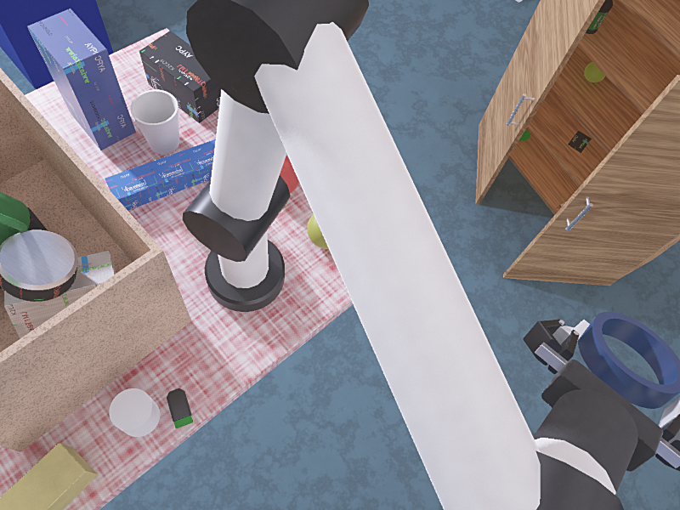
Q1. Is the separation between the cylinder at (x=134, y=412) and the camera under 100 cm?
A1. Yes

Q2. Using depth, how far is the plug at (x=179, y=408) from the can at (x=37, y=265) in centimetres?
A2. 25

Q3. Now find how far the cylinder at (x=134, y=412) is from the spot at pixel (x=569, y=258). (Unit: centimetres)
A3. 144

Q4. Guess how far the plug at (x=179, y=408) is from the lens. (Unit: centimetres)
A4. 71

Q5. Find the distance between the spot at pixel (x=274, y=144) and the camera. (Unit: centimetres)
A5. 47

